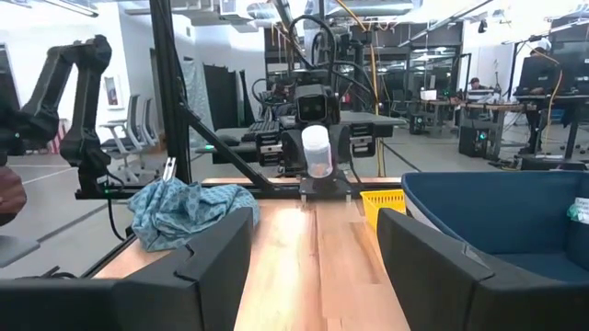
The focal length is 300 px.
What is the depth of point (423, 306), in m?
0.075
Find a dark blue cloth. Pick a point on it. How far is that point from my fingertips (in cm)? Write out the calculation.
Where the fingertips would meet: at (320, 217), depth ≈ 10.9 cm
Dark blue cloth: at (177, 208), depth ≈ 50.3 cm
Forward = object depth - fingertip depth = 50.3 - 10.9 = 39.4 cm
Right of the fingertips ≈ -20.4 cm
Down from the fingertips ≈ 5.2 cm
Distance = √(forward² + right² + down²) = √(39.4² + (-20.4)² + 5.2²) = 44.7 cm
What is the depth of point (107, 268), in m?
0.454
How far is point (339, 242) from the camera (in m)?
0.522
